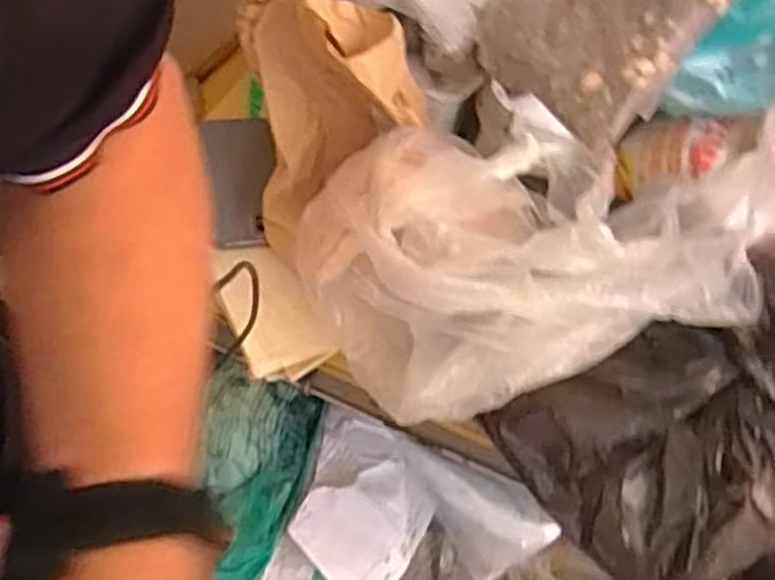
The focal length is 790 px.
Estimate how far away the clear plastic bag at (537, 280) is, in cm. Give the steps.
Endpoints: (316, 310), (755, 160)
Real size: about 38.0 cm
Apparent size = sqrt((755 - 316)^2 + (310 - 160)^2) = 464 px
Depth = focal length * real size / apparent size = 790 * 38.0 / 464 = 64.7 cm
